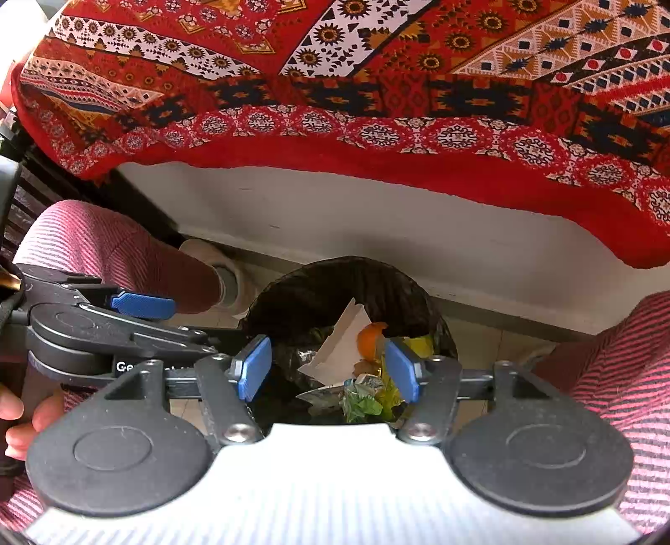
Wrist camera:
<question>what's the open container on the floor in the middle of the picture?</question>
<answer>a trash bin with a black liner</answer>
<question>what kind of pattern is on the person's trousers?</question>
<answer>thin stripes</answer>
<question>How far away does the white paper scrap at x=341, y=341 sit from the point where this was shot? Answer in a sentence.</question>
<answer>Seen from the camera, the white paper scrap at x=341, y=341 lies at a depth of 48.8 cm.</answer>
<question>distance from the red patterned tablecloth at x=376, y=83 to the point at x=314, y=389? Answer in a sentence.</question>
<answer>Measured in 3D, the distance from the red patterned tablecloth at x=376, y=83 to the point at x=314, y=389 is 44.4 cm.</answer>
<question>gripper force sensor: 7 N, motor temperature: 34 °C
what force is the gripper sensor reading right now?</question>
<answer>the gripper force sensor is reading 7 N.</answer>
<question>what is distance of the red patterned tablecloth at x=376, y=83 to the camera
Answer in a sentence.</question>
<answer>The depth of the red patterned tablecloth at x=376, y=83 is 16.1 cm.</answer>
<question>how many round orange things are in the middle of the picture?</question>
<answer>just one</answer>
